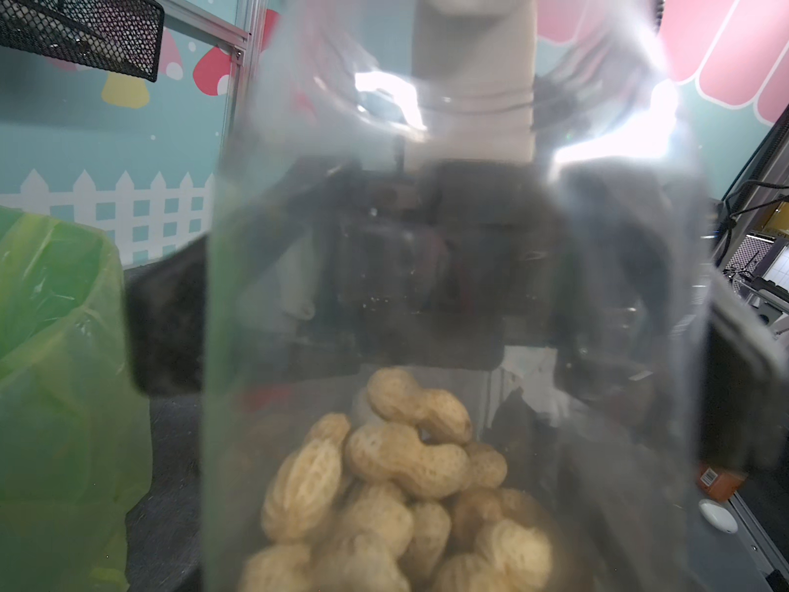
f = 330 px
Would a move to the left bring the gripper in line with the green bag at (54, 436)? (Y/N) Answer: Y
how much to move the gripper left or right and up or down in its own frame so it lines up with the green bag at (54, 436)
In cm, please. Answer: Left: 17.0 cm, then down: 3.4 cm.
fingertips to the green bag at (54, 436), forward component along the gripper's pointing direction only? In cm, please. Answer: Roughly 4.1 cm.
